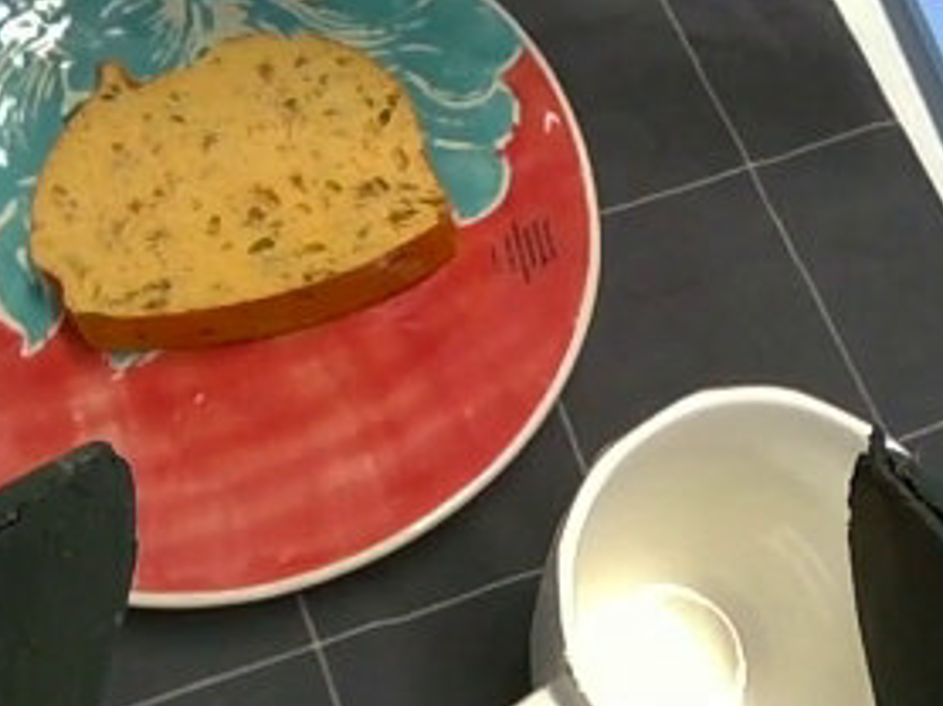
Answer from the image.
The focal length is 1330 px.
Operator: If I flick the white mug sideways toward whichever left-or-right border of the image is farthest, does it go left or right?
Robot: Left
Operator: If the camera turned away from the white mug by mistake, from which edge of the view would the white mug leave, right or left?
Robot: Right
